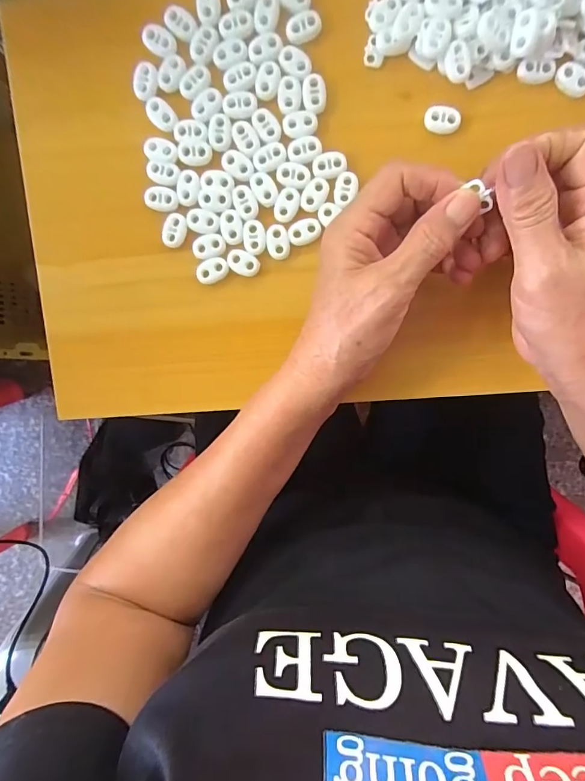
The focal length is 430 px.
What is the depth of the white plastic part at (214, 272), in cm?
29.2
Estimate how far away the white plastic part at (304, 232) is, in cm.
28.5
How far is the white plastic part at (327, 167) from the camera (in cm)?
27.7
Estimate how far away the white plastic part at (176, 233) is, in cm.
28.9
